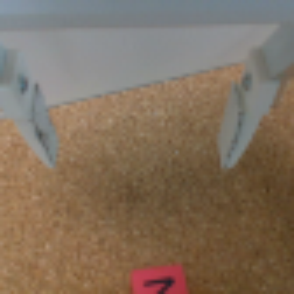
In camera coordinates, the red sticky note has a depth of 245 millimeters.
